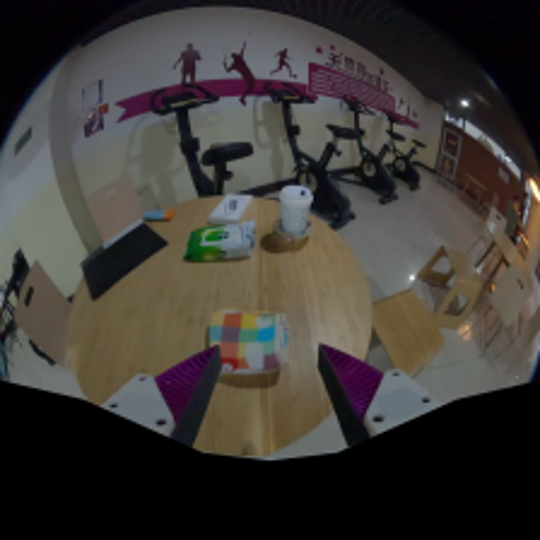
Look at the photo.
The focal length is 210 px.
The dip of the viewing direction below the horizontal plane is 46 deg.
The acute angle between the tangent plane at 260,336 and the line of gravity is 77 deg.
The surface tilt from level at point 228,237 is 3 deg.
